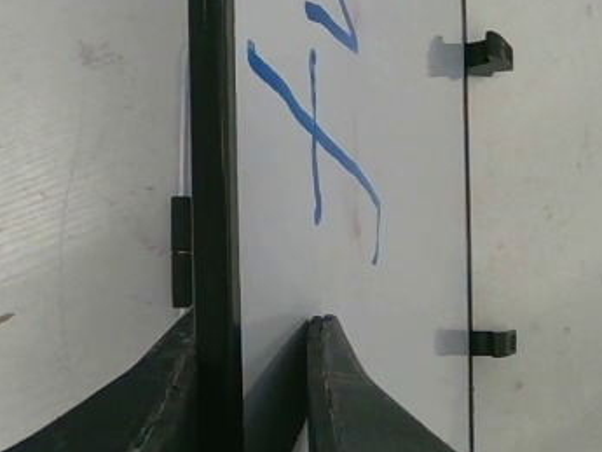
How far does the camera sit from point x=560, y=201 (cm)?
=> 43.5 cm
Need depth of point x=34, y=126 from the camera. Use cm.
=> 34.5 cm
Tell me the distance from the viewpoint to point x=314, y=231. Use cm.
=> 15.6 cm
